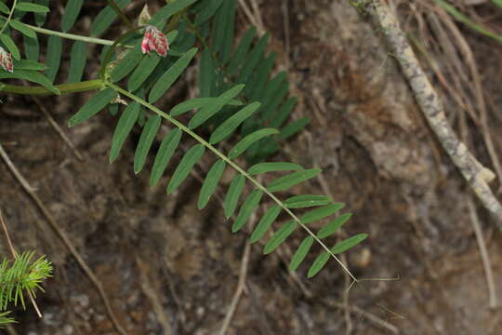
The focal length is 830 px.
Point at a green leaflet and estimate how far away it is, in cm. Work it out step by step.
Pixel: (151, 68)
Edge pixels: (132, 90), (177, 31)
Span in the image = √((177 - 132)² + (90 - 31)²) = 74 px
True span ≈ 3.2 cm
Distance from the camera = focal length · true span / span in the image = 830 · 3.2 / 74 = 35.9 cm
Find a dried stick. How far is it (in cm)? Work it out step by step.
Pixel: (483, 254)
Edge pixels: (469, 197), (495, 307)
Span in the image = √((495 - 469)² + (307 - 197)²) = 113 px
True span ≈ 7.6 cm
Distance from the camera = focal length · true span / span in the image = 830 · 7.6 / 113 = 55.8 cm
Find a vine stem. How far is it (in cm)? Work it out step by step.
Pixel: (231, 164)
Edge pixels: (107, 82), (358, 279)
Span in the image = √((358 - 107)² + (279 - 82)²) = 319 px
True span ≈ 13.9 cm
Distance from the camera = focal length · true span / span in the image = 830 · 13.9 / 319 = 36.2 cm
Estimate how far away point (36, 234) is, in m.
0.433
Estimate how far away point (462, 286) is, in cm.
58.3
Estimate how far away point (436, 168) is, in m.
0.543
